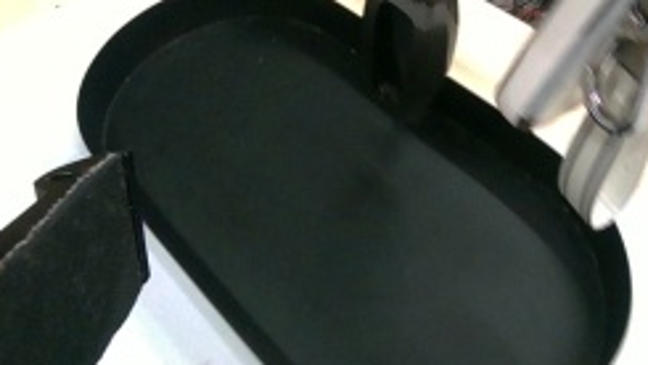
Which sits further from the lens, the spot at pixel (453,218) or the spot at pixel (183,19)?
The spot at pixel (183,19) is deeper.

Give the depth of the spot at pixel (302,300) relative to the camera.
Depth: 25.6 centimetres.

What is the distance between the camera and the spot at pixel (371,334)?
It's about 24.4 centimetres away.

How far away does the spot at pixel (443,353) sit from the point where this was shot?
The camera is 23.7 centimetres from the spot at pixel (443,353).

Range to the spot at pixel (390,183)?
I'd estimate 28.2 centimetres.

